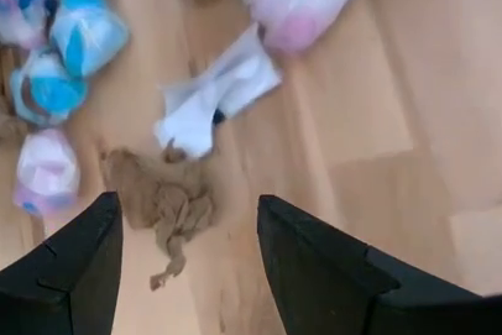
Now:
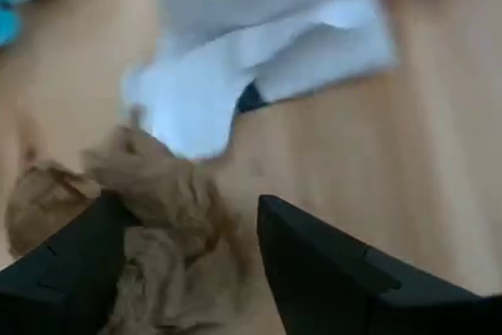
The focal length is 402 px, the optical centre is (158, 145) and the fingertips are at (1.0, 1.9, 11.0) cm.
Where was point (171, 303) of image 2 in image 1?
[180, 219]
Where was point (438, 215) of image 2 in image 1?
[308, 170]
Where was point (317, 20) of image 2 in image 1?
[238, 76]
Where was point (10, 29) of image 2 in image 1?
[85, 91]
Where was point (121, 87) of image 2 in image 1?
[154, 127]
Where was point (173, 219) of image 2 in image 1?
[184, 185]
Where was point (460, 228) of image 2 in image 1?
[318, 176]
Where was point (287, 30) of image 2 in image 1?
[226, 83]
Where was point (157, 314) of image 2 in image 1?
[174, 223]
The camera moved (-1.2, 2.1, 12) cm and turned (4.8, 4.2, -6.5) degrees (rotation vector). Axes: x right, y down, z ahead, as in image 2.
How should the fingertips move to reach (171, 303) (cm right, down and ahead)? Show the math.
Same point in image 1: (180, 219)
Lens distortion: small
With the camera's turn undone = (180, 219) rotated by (-4.8, -4.2, 6.5) degrees = (140, 255)
Disparity in y = 255 − 303 = -48 px
Pixels from centre = 255 − 145 = 110 px
Depth = (focal length × move down − pixels from centre × move ahead) ÷ disparity = (402 × 2.1 − 110 × 12) ÷ (-48) = (844.2 − 1320) ÷ (-48) = -475.8 ÷ (-48) = 9.9 cm
Right of the camera = (x − centre x) × depth ÷ focal length = (171 − 158) × 9.9 ÷ 402 = 0.3 cm
Down from the camera = (y − centre y) × depth ÷ focal length = (303 − 145) × 9.9 ÷ 402 = 3.9 cm
From the fingertips = (right, down, depth) − fingertips = (0.3, 3.9, 9.9) − (1.0, 1.9, 11.0) = (-0.7, 2.0, -1.1) cm
Between the fingers? maybe
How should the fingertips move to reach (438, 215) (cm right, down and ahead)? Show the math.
Same point in image 1: (308, 170)
Lens distortion: small
With the camera's turn undone = (308, 170) rotated by (-4.8, -4.2, 6.5) degrees = (271, 218)
Disparity in x = 271 − 438 = -167 px
Pixels from centre = 271 − 158 = 113 px
Depth = (focal length × move right − pixels from centre × move ahead) ÷ disparity = (402 × (-1.2) − 113 × 12) ÷ (-167) = (-482.4 − 1356) ÷ (-167) = -1838.4 ÷ (-167) = 11.0 cm
Right of the camera = (x − centre x) × depth ÷ focal length = (438 − 158) × 11.0 ÷ 402 = 7.7 cm
Down from the camera = (y − centre y) × depth ÷ focal length = (215 − 145) × 11.0 ÷ 402 = 1.9 cm
From the fingertips = (right, down, depth) − fingertips = (7.7, 1.9, 11.0) − (1.0, 1.9, 11.0) = (6.7, 0.0, 0.0) cm
Between the fingers? no
